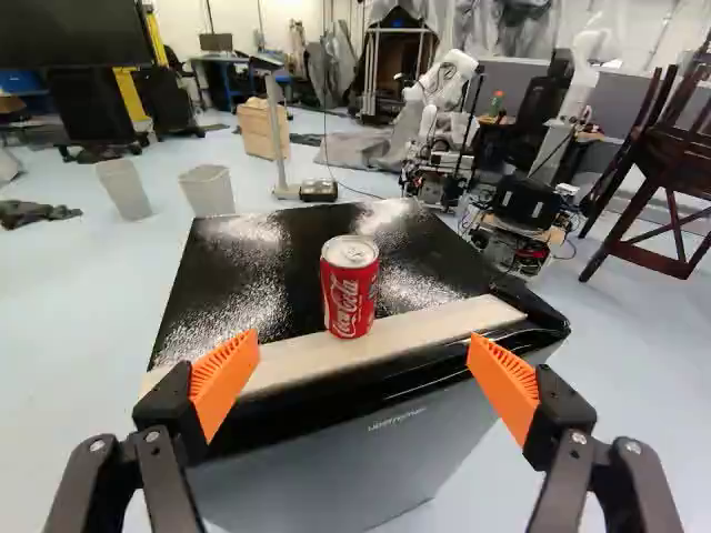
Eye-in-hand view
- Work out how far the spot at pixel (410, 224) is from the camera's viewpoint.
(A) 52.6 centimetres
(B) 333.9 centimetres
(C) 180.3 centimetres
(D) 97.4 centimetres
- A
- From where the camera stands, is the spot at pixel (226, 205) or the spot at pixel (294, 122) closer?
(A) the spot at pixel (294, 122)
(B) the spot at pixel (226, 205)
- B
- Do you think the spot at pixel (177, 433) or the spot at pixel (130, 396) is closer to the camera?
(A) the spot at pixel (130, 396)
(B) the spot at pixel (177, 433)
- B
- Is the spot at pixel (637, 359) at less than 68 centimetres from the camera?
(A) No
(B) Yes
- A
